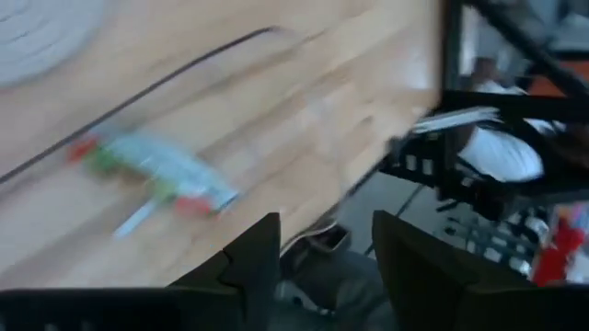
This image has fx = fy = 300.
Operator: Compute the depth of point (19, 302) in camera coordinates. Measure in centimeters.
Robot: ~3.5 cm.
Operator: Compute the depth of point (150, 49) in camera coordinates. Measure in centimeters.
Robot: ~22.5 cm.
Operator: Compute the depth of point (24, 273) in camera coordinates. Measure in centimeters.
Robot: ~20.6 cm.
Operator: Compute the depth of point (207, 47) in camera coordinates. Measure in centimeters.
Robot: ~25.5 cm.
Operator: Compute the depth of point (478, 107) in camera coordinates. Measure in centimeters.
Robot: ~59.4 cm.
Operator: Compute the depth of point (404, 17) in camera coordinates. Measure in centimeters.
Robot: ~46.3 cm.
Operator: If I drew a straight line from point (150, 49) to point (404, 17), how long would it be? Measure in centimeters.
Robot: ~39.5 cm.
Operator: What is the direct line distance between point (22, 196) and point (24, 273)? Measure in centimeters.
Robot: ~5.7 cm.
